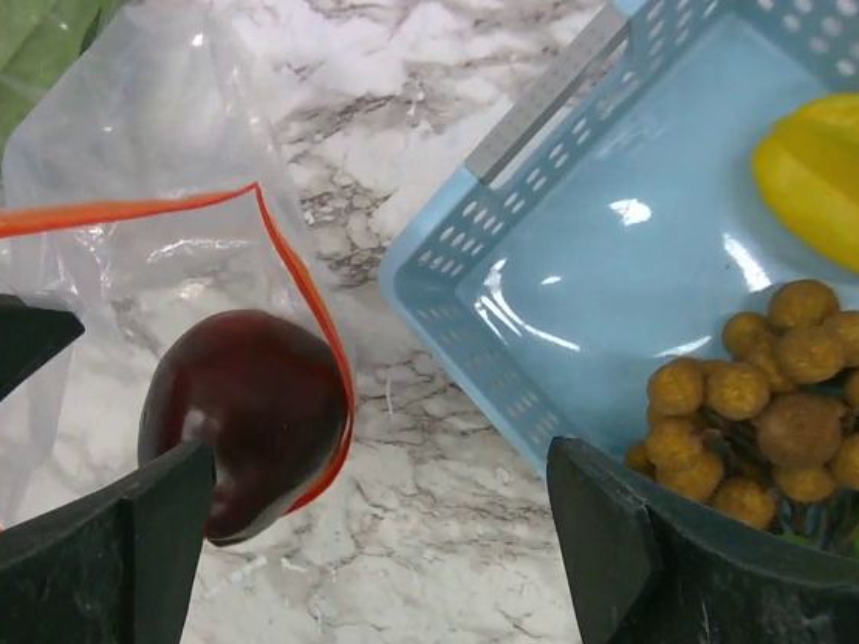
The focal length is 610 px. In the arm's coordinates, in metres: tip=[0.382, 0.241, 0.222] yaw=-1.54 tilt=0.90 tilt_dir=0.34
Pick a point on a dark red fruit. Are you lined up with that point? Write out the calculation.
Dark red fruit: at (248, 386)
Going straight down, the gripper lands at: (488, 407)
Gap right in the image ≈ -0.068 m
Gap up in the image ≈ 0.012 m
Image right, in the arm's axes = (cos(yaw), sin(yaw)) = (cos(-1.54), sin(-1.54)) = (0.031, -1.000)
Image up, in the arm's axes = (-sin(yaw), cos(yaw)) = (1.000, 0.031)
Move = gap right × image right + gap up × image up = -0.068 × (0.031, -1.000) + 0.012 × (1.000, 0.031) = (0.010, 0.068) m
Goal = tip + move = (0.382, 0.241) + (0.010, 0.068) = (0.392, 0.309) m
Length of the move = √(0.010² + 0.068²) = 0.069 m
Lined up (within 0.02 m)? 0.069 ≥ 0.02, so no
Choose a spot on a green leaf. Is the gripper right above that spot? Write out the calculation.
Green leaf: at (8, 47)
Going straight down, the gripper lands at: (488, 407)
Gap right in the image ≈ -0.276 m
Gap up in the image ≈ 0.199 m
Image right, in the arm's axes = (cos(yaw), sin(yaw)) = (cos(-1.54), sin(-1.54)) = (0.031, -1.000)
Image up, in the arm's axes = (-sin(yaw), cos(yaw)) = (1.000, 0.031)
Move = gap right × image right + gap up × image up = -0.276 × (0.031, -1.000) + 0.199 × (1.000, 0.031) = (0.190, 0.282) m
Goal = tip + move = (0.382, 0.241) + (0.190, 0.282) = (0.572, 0.523) m
Length of the move = √(0.190² + 0.282²) = 0.340 m
Lined up (within 0.02 m)? 0.340 ≥ 0.02, so no
